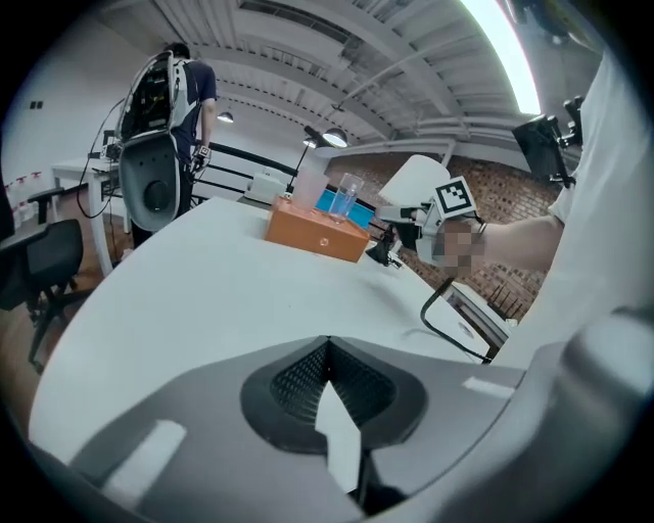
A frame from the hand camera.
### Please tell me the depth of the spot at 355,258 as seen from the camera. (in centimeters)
40.4 cm

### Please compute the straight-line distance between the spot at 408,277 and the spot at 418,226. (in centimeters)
29.2 cm

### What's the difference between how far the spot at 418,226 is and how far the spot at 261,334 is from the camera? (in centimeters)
14.6 cm

